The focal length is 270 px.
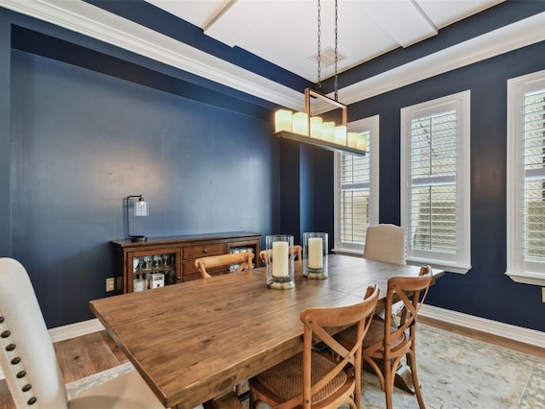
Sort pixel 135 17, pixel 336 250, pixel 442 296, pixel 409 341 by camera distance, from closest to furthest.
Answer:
1. pixel 409 341
2. pixel 135 17
3. pixel 442 296
4. pixel 336 250

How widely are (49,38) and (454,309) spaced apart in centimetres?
460

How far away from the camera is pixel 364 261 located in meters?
2.41

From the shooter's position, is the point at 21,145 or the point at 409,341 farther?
the point at 21,145

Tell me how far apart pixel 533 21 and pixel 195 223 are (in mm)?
3930

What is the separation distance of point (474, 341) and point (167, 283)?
308cm

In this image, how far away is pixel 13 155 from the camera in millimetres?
2488

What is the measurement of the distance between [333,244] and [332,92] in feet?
7.22

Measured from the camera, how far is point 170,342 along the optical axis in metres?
0.99

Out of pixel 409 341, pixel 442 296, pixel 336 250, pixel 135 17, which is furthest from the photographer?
pixel 336 250

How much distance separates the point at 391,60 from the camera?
10.1ft

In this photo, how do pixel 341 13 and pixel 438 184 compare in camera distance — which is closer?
pixel 341 13

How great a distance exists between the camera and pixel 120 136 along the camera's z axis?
3.05 m

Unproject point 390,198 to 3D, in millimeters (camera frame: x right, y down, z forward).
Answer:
(1509, -80, 3463)

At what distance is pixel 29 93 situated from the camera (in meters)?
2.57

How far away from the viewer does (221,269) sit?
3.23 metres

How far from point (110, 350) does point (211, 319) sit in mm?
1914

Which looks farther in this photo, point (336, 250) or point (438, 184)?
point (336, 250)

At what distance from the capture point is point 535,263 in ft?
7.83

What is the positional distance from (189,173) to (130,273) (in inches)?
55.4

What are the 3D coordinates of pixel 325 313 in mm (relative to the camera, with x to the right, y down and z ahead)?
(189, 384, 962)

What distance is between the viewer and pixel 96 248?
2.90m

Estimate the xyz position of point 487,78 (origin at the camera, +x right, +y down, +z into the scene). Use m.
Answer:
(2.17, -1.27, 2.69)
